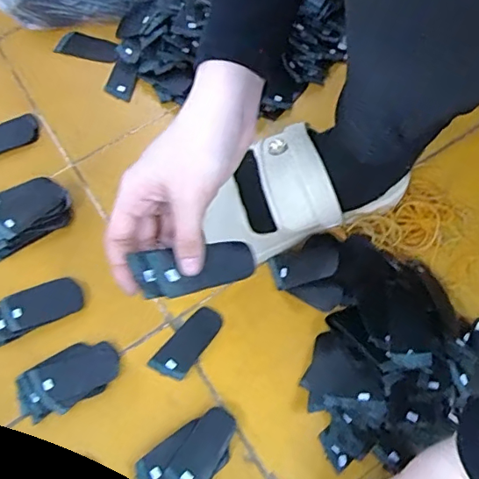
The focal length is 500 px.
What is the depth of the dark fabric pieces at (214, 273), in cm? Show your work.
Edge pixels: (133, 276), (255, 263)
Real size ≈ 8.6 cm
Size in pixels = √((255 - 133)² + (276 - 263)²) = 123 px
Distance = focal length · real size / size in pixels = 500 · 8.6 / 123 = 35.0 cm
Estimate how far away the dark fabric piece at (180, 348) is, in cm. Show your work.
Edge pixels: (216, 311), (161, 374)
Real size ≈ 7.6 cm
Size in pixels = √((216 - 161)² + (374 - 311)²) = 84 px
Distance = focal length · real size / size in pixels = 500 · 7.6 / 84 = 45.2 cm
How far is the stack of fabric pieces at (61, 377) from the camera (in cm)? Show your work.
Edge pixels: (20, 409), (120, 353)
Real size ≈ 10.1 cm
Size in pixels = √((120 - 20)² + (409 - 353)²) = 115 px
Distance = focal length · real size / size in pixels = 500 · 10.1 / 115 = 43.9 cm
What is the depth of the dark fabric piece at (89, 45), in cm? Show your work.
Edge pixels: (57, 43), (117, 57)
Real size ≈ 7.2 cm
Size in pixels = √((117 - 57)² + (57 - 43)²) = 62 px
Distance = focal length · real size / size in pixels = 500 · 7.2 / 62 = 58.1 cm
